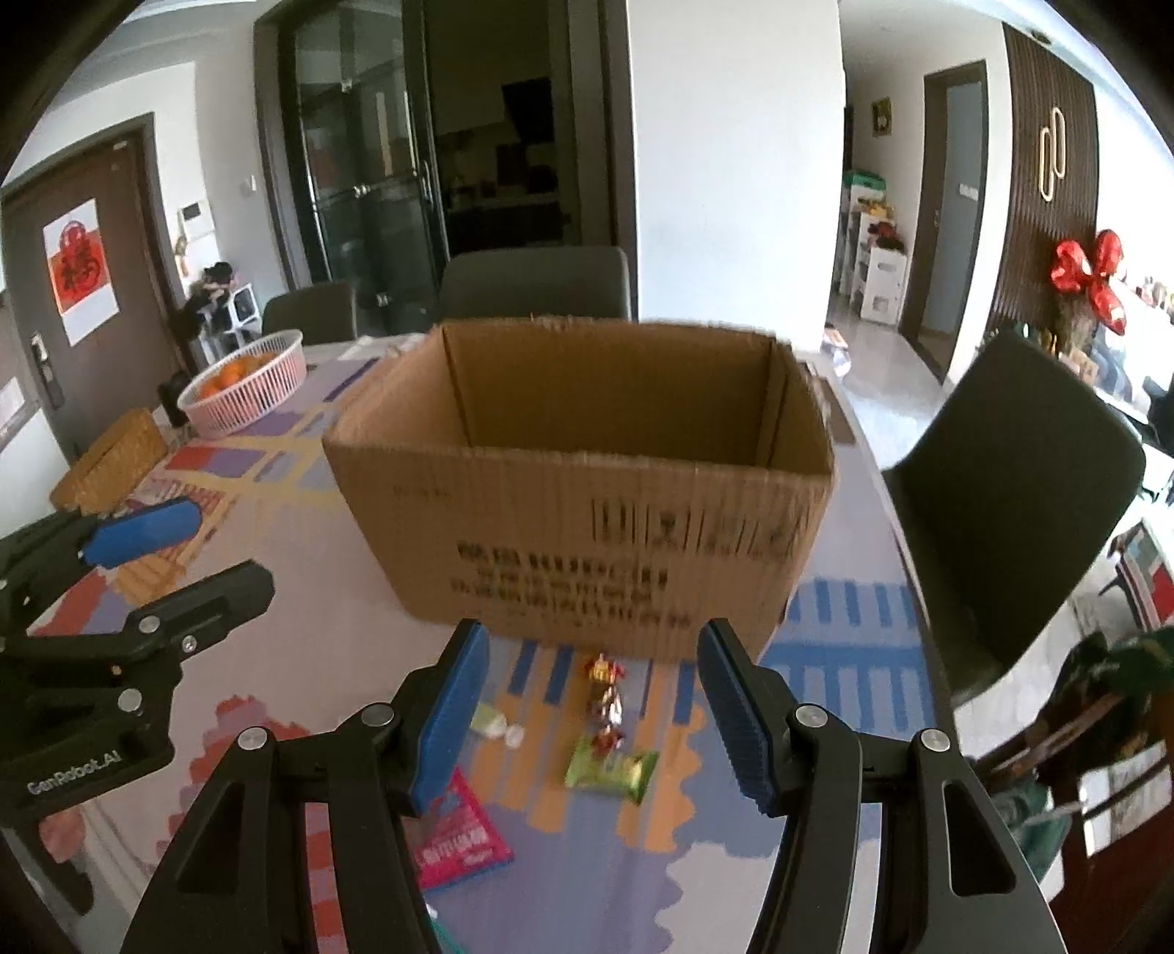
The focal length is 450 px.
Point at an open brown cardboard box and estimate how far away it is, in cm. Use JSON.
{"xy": [588, 499], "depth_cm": 17.3}
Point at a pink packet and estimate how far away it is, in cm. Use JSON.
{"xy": [459, 837], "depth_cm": 17.1}
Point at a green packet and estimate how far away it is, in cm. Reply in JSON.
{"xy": [613, 771], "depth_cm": 19.8}
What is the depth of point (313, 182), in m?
1.269
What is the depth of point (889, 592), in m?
0.278
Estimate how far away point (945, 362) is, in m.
2.195
